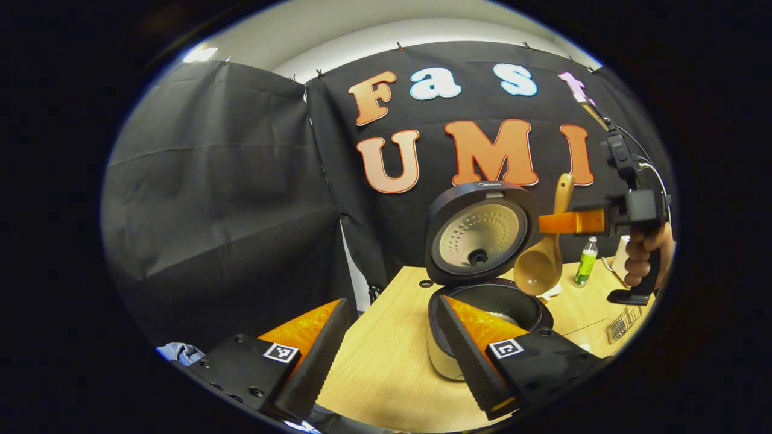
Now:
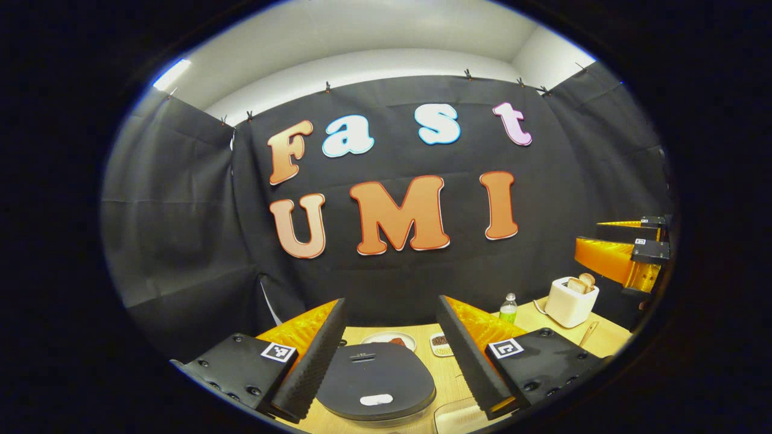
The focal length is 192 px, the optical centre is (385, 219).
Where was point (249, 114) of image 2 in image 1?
[319, 72]
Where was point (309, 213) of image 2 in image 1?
[402, 148]
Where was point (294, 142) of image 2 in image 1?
[378, 89]
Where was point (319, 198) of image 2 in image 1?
[414, 133]
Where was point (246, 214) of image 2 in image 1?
[329, 155]
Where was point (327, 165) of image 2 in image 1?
[418, 106]
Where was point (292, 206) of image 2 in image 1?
[382, 143]
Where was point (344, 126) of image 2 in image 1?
[428, 76]
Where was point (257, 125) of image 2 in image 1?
[331, 80]
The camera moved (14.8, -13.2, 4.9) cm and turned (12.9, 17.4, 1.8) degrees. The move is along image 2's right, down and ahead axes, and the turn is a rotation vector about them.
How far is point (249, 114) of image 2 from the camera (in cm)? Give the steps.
In image 1: (319, 72)
Lens distortion: too large to triangulate
Depth ≈ 84.7 cm
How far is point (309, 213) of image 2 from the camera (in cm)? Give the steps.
In image 1: (402, 148)
Lens distortion: too large to triangulate
Depth ≈ 79.9 cm
